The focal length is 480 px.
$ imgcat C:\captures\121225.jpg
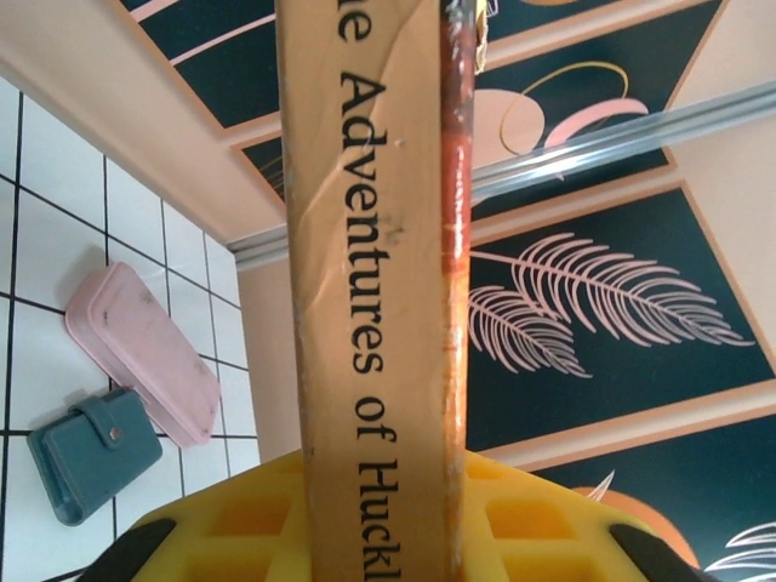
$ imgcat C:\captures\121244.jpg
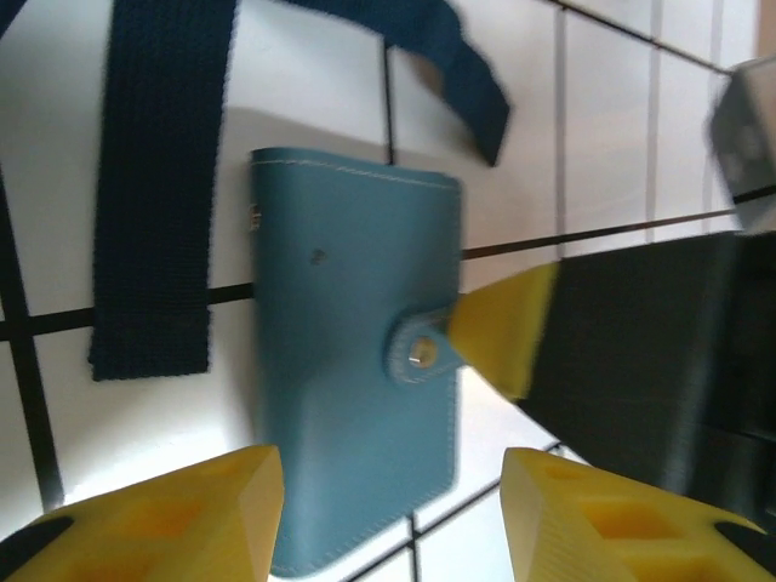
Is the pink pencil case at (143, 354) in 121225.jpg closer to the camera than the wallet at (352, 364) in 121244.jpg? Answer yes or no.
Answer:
No
